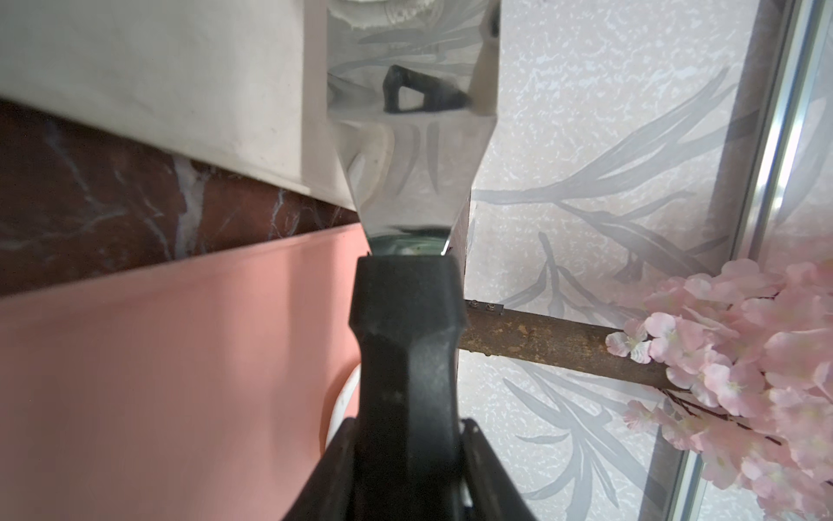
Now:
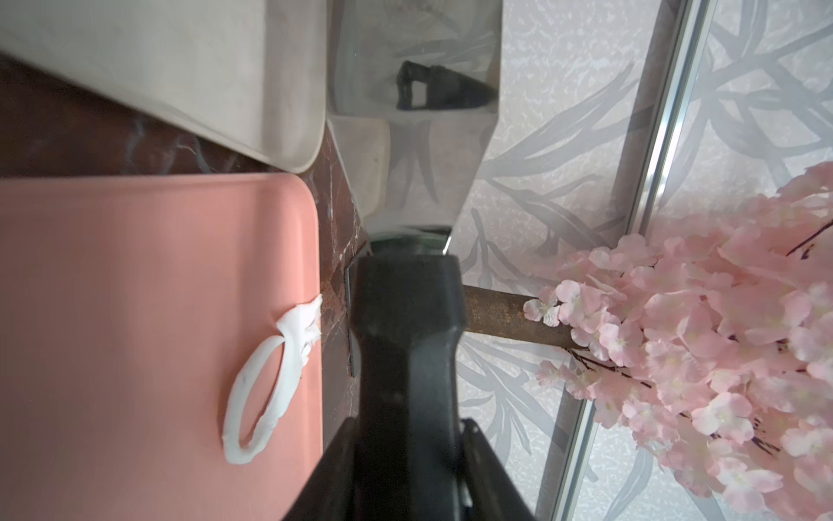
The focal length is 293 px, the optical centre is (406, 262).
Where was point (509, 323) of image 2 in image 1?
[589, 357]
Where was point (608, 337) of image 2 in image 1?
[716, 380]
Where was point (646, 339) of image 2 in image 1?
[769, 385]
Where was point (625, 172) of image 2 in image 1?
[725, 187]
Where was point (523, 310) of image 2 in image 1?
[606, 344]
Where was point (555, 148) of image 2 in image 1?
[634, 166]
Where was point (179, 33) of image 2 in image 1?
[311, 124]
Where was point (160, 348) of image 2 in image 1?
[289, 372]
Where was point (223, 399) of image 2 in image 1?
[326, 417]
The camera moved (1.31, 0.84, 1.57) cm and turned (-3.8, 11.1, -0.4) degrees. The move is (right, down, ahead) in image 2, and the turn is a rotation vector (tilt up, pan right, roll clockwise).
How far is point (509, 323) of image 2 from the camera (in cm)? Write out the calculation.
Match in image 1: (589, 357)
Lens distortion: small
Corrected for the turn = (589, 357) rotated by (3.8, -11.1, 0.4) degrees = (515, 329)
Disparity in x = 515 − 509 = 6 px, too small to triangulate
Depth ≈ 33.3 cm
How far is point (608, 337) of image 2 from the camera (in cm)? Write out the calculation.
Match in image 1: (716, 380)
Lens distortion: small
Corrected for the turn = (716, 380) rotated by (3.8, -11.1, 0.4) degrees = (610, 343)
Disparity in y = 343 − 337 = 6 px, too small to triangulate
Depth ≈ 27.4 cm
